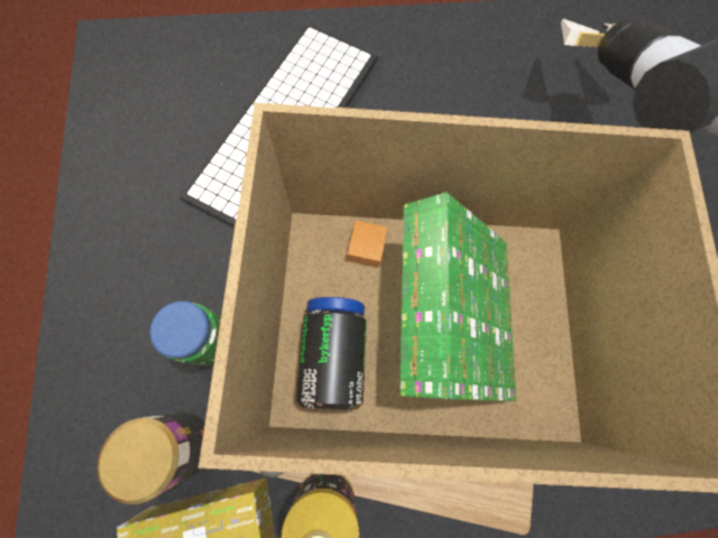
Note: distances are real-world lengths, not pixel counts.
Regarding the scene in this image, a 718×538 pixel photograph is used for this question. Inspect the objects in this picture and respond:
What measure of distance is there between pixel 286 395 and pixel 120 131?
0.461m

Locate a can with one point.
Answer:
[150,456]

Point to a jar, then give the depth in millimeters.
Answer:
[332,354], 434 millimeters

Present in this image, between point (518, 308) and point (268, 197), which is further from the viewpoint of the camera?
point (518, 308)

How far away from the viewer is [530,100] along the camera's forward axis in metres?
0.641

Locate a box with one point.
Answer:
[454,305]

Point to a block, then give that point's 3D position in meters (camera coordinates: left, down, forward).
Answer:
(367, 243), at (-0.011, -0.033, 0.524)

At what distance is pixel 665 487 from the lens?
28.0 cm

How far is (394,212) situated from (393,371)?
212mm

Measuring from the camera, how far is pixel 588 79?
0.658m

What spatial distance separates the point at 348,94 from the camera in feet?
2.015

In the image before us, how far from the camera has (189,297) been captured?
528 mm

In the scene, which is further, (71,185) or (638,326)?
(71,185)

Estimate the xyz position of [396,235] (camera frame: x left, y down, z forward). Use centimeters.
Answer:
(-5.3, -4.7, 56.1)

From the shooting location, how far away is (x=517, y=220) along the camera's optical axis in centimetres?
55.0

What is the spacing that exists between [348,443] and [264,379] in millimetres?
121

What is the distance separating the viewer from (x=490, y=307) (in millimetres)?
450

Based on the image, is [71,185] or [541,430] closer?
[541,430]

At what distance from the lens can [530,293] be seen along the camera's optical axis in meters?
0.544

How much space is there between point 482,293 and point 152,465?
370 mm

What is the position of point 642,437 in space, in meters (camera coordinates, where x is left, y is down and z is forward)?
(-0.278, 0.166, 0.392)
